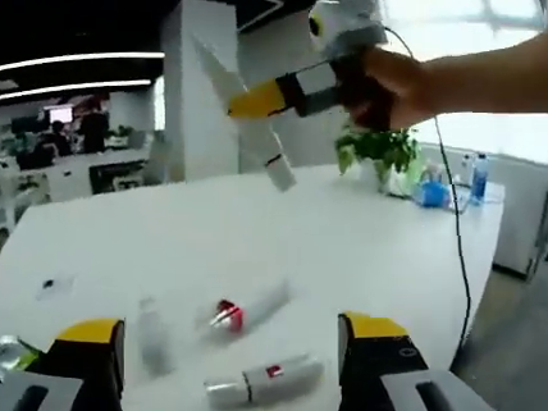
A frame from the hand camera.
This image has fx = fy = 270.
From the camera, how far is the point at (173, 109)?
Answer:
111.9 in from the camera.
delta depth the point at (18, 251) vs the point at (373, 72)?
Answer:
That's about 7.9 in.
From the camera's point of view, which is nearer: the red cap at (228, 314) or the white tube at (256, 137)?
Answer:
The white tube, it seems.
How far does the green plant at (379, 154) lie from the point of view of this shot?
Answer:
The depth is 41.6 in.
